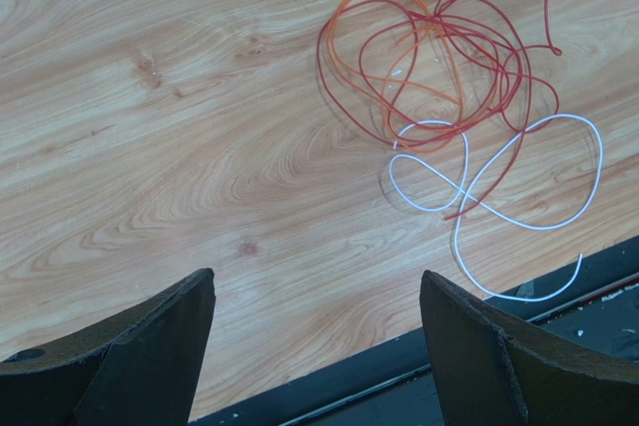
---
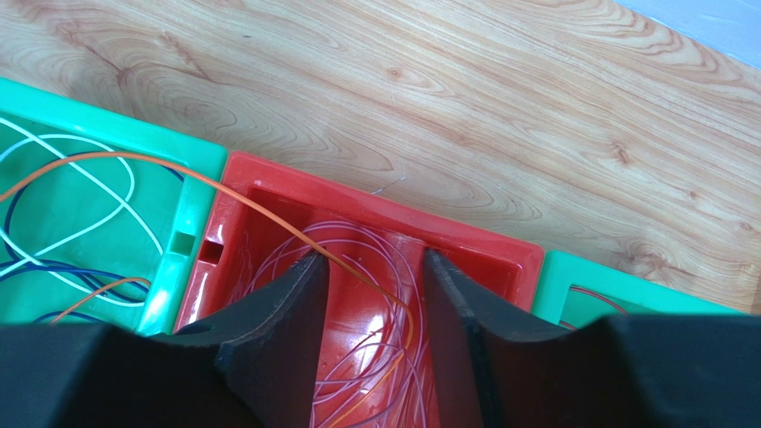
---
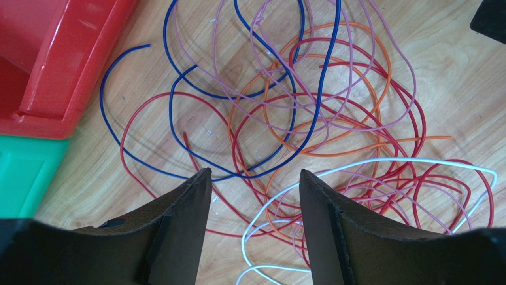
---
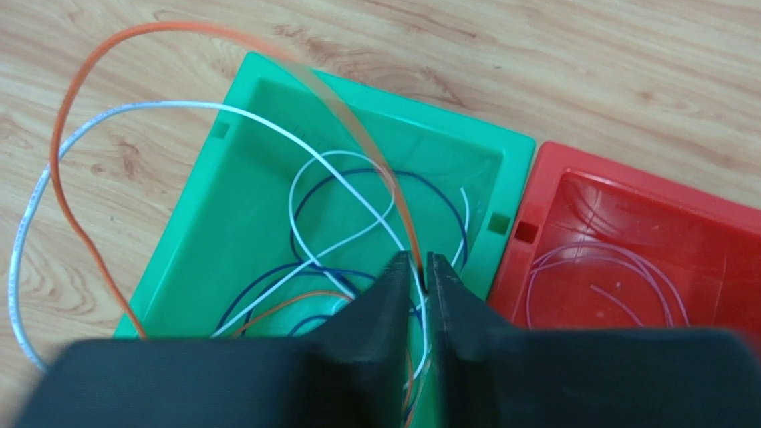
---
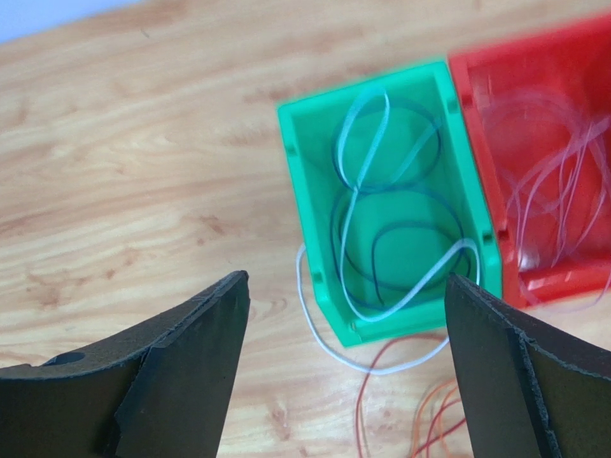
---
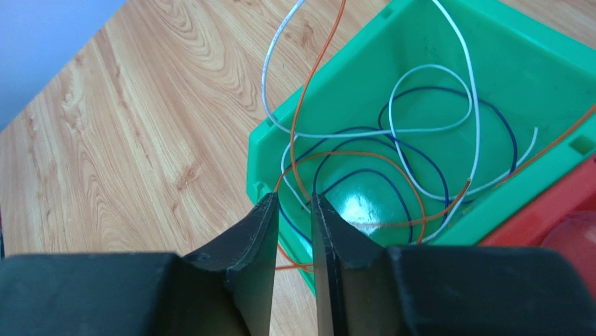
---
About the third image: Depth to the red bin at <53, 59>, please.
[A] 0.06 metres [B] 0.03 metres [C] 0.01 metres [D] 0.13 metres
D
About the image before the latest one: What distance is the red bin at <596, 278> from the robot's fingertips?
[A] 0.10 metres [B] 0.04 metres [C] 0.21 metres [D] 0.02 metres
C
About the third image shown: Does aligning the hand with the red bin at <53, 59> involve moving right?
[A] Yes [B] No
B
